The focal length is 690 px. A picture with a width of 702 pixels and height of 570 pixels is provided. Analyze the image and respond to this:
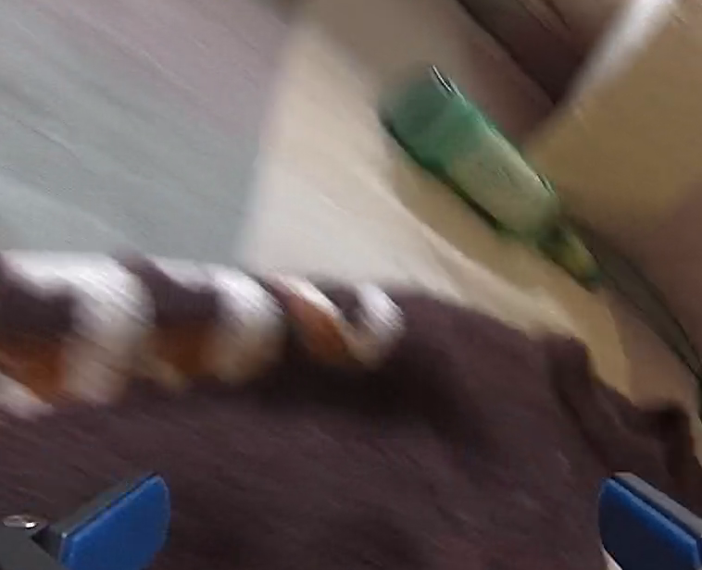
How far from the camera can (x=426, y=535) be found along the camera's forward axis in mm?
212

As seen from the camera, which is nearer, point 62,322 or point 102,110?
point 62,322

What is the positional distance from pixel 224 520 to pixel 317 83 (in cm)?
22.7

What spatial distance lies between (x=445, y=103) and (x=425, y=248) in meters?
0.080

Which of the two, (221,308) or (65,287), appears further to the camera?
(221,308)

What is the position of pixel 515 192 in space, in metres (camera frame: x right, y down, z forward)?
(0.089, -0.051, 0.366)

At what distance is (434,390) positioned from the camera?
9.75 inches

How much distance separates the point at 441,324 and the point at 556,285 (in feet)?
0.502

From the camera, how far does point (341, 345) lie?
22.9 cm

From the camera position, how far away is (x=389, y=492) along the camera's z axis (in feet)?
0.693

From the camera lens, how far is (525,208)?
1.227 ft

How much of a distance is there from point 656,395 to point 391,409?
26.3 cm

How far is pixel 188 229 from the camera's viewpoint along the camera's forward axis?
232 millimetres

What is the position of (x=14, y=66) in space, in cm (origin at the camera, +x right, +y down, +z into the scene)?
(-11.9, -7.8, 21.4)

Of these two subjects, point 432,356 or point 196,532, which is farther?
point 432,356

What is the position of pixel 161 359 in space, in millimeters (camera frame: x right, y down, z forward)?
(-52, 20, 185)

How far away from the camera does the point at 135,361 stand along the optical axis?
0.180 m

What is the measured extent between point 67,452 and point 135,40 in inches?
6.97

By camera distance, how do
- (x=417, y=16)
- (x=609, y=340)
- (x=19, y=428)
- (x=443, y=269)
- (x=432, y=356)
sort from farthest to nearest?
(x=417, y=16), (x=609, y=340), (x=443, y=269), (x=432, y=356), (x=19, y=428)

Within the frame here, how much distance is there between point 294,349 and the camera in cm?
21.6

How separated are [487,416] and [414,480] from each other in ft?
0.167

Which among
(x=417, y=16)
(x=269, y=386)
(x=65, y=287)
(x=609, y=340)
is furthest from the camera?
(x=417, y=16)

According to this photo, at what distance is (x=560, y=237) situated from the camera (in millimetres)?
405
